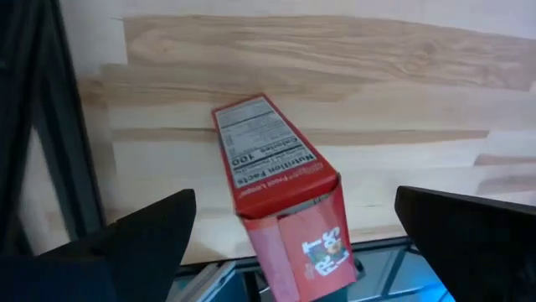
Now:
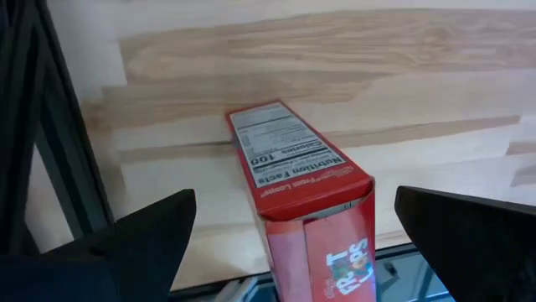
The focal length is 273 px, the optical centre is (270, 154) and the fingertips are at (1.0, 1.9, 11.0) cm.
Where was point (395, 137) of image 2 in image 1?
[375, 141]
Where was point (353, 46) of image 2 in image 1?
[348, 51]
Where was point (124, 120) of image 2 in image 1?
[120, 98]
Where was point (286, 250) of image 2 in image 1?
[265, 243]
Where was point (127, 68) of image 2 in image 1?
[129, 47]
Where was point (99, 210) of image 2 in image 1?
[87, 185]
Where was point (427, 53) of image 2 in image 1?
[414, 64]
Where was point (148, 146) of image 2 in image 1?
[141, 126]
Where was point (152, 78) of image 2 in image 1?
[152, 61]
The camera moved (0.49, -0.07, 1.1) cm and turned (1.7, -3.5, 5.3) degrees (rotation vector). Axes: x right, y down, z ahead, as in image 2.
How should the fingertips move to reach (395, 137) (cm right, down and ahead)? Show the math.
Match in image 1: (375, 141)
Lens distortion: small
With the camera's turn undone = (375, 141) rotated by (-1.7, 3.5, -5.3) degrees = (393, 138)
Shift in x = 393 - 395 = -2 px, too small to triangulate
Estimated depth ≈ 25.8 cm
Right of the camera = (x - centre x) · depth / focal length = (395 - 270) · 25.8 / 273 = 11.8 cm
Down from the camera = (y - centre y) · depth / focal length = (137 - 154) · 25.8 / 273 = -1.6 cm
Offset = (right, down, depth) - fingertips = (11.8, -1.6, 25.8) - (1.0, 1.9, 11.0) = (10.8, -3.5, 14.8) cm
Between the fingers? no
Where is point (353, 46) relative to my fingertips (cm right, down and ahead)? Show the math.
Match in image 1: (348, 51)
Lens distortion: small
With the camera's turn undone = (348, 51) rotated by (-1.7, 3.5, -5.3) degrees = (356, 51)
Shift in y = 51 - 46 = 5 px, too small to triangulate
Estimated depth ≈ 20.4 cm
Right of the camera = (x - centre x) · depth / focal length = (353 - 270) · 20.4 / 273 = 6.2 cm
Down from the camera = (y - centre y) · depth / focal length = (46 - 154) · 20.4 / 273 = -8.1 cm
Offset = (right, down, depth) - fingertips = (6.2, -8.1, 20.4) - (1.0, 1.9, 11.0) = (5.2, -10.0, 9.4) cm
Between the fingers? no
